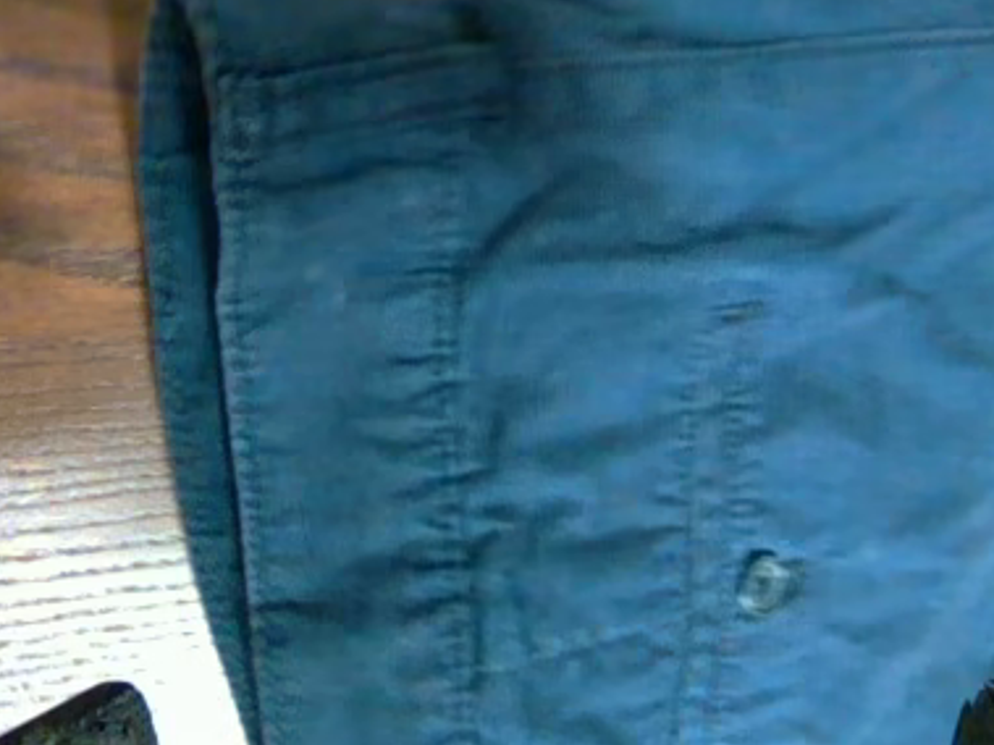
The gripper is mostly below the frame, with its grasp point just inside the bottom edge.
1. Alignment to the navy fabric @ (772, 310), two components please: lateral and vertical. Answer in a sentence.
You'd go 51 millimeters right and 8 millimeters up.
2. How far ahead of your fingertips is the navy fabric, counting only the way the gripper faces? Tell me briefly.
About 124 millimeters.
